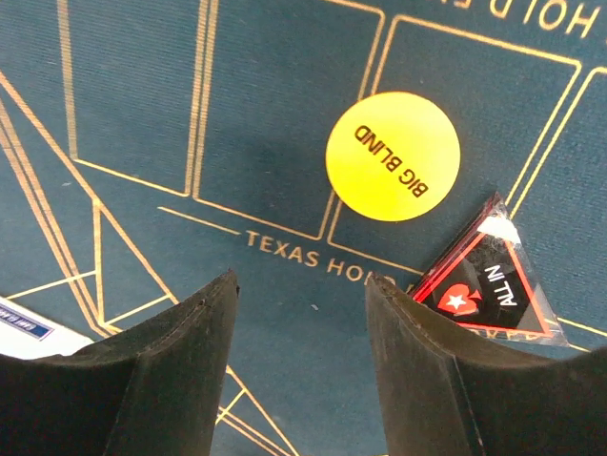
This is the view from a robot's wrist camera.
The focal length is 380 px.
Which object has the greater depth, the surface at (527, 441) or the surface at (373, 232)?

the surface at (373, 232)

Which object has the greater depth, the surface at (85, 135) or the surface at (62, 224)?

the surface at (62, 224)

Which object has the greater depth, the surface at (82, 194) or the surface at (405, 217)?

the surface at (82, 194)

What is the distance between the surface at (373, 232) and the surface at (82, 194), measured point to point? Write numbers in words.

one hundred forty-two millimetres

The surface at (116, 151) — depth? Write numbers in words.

one hundred sixty-eight millimetres

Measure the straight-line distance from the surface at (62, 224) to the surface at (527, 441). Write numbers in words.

two hundred seventeen millimetres

